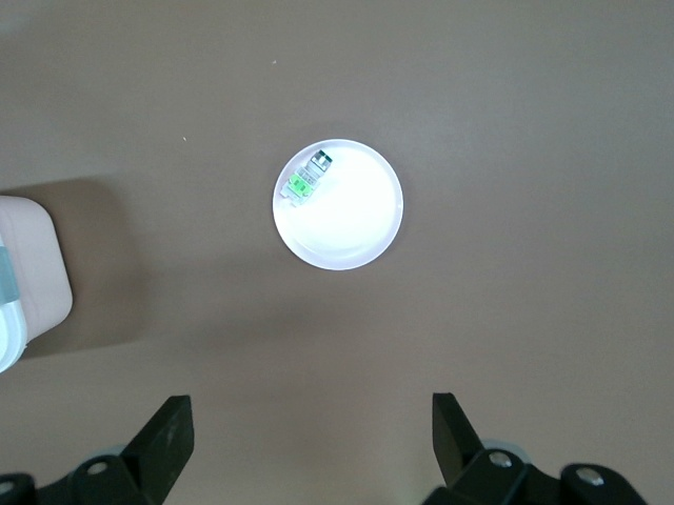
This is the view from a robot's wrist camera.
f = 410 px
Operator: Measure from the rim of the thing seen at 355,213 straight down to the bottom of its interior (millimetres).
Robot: Roughly 13 mm
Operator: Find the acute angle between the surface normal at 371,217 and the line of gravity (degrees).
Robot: Roughly 4°
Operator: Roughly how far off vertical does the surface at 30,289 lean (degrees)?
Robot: Roughly 14°
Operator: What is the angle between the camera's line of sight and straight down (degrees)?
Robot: Roughly 9°
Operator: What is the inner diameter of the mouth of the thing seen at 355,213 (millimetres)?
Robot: Roughly 174 mm
